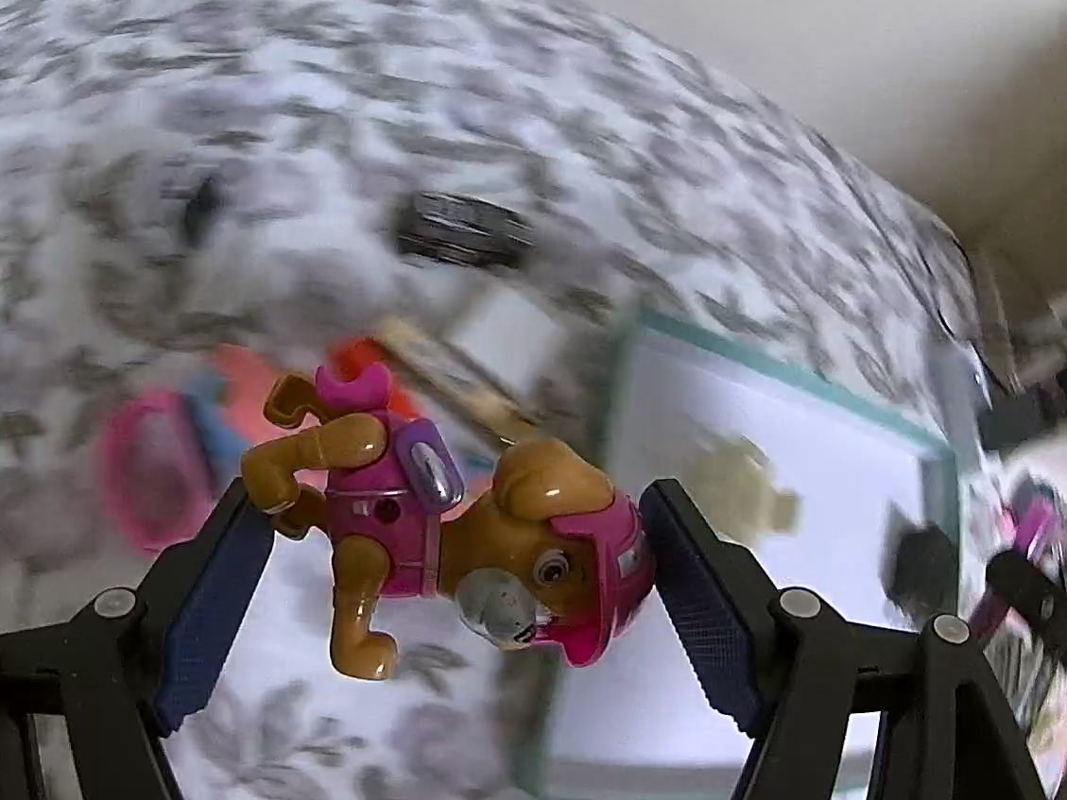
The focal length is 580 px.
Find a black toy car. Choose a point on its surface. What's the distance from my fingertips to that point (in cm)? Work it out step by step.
Where the fingertips would meet: at (450, 486), depth ≈ 13.1 cm
Black toy car: at (435, 225), depth ≈ 27.4 cm
Ahead = object depth - fingertip depth = 27.4 - 13.1 = 14.3 cm
Right of the fingertips ≈ -0.7 cm
Down from the fingertips ≈ -8.7 cm
Total distance = √(ahead² + right² + down²) = √(14.3² + (-0.7)² + (-8.7)²) = 16.8 cm
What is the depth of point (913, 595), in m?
0.242
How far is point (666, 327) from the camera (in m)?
0.279
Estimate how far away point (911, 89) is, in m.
0.411
